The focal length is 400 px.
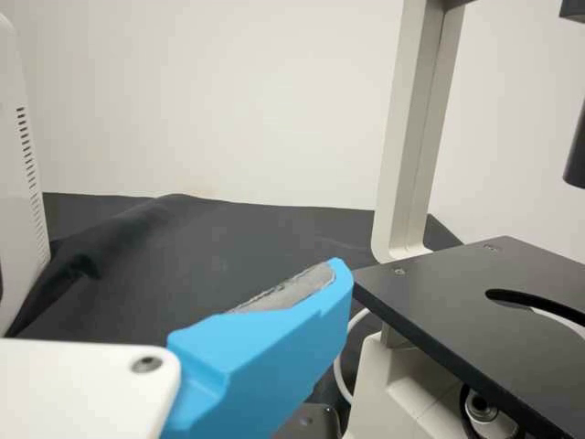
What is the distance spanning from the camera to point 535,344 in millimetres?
207

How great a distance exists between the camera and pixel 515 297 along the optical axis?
0.258m

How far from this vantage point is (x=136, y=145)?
1047 millimetres

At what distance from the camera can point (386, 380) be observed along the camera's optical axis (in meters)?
0.299

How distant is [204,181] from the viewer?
1.065m

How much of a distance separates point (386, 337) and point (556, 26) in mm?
883

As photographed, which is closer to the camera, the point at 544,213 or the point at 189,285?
the point at 189,285

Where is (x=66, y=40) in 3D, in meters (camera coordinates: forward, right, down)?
(0.971, -0.547, -0.429)

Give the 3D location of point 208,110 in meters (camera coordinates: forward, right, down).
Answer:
(1.000, -0.211, -0.272)

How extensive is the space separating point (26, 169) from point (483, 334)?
57.8 centimetres

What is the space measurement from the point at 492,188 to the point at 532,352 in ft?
2.815

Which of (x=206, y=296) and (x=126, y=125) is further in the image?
(x=126, y=125)

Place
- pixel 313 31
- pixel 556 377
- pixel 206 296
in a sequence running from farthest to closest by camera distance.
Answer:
pixel 313 31
pixel 206 296
pixel 556 377

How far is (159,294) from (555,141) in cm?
90.7

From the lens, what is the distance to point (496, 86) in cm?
89.2

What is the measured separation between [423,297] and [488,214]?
2.778 feet

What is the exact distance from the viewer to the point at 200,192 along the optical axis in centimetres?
107.6

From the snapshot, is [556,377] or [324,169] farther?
[324,169]

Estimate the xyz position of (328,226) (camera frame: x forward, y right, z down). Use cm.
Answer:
(93.0, 8.3, 1.8)

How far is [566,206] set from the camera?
96.4 centimetres

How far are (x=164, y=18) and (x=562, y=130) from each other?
3.098 feet

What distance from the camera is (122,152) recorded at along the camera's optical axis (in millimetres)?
1058

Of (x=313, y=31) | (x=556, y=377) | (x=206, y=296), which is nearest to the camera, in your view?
(x=556, y=377)
